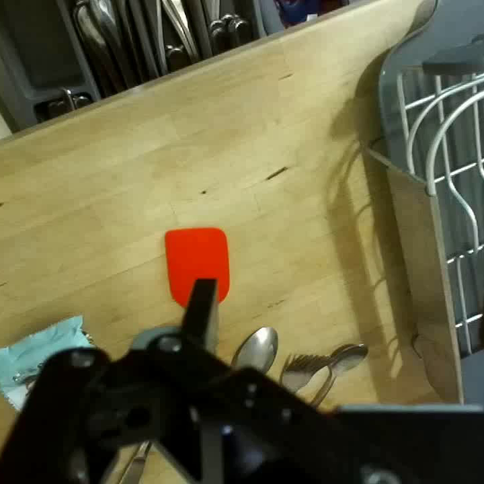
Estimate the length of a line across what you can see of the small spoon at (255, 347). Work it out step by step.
Real size ~ 4.0 cm
Edge pixels: (240, 345), (276, 352)
Size in the image = sqrt((276 - 240)**2 + (352 - 345)**2) = 37 px
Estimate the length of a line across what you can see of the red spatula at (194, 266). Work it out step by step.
Real size ~ 5.6 cm
Edge pixels: (168, 269), (228, 263)
Size in the image = sqrt((228 - 168)**2 + (269 - 263)**2) = 60 px
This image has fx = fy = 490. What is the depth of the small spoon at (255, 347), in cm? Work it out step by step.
Distance from the camera = focal length * real size / size in the image = 490 * 4.0 / 37 = 53.0 cm
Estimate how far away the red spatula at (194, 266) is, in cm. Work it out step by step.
Distance from the camera = focal length * real size / size in the image = 490 * 5.6 / 60 = 45.7 cm
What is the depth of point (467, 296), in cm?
49.1
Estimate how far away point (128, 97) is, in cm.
37.8
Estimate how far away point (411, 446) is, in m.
0.086
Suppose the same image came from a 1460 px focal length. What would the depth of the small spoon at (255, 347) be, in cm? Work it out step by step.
Distance from the camera = focal length * real size / size in the image = 1460 * 4.0 / 37 = 157.8 cm
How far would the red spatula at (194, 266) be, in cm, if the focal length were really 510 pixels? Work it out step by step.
Distance from the camera = focal length * real size / size in the image = 510 * 5.6 / 60 = 47.6 cm
